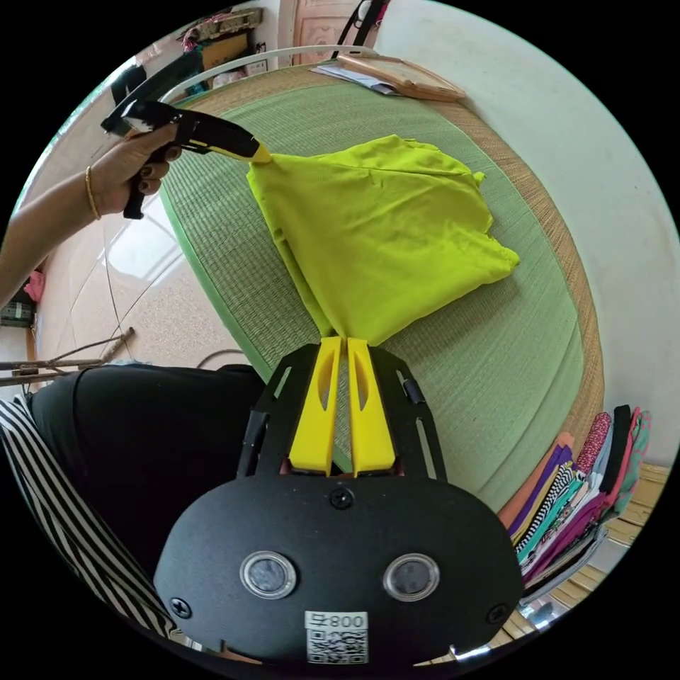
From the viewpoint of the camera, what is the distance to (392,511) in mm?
41

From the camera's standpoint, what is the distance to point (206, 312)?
0.76 metres

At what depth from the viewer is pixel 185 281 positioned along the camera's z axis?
0.74 metres
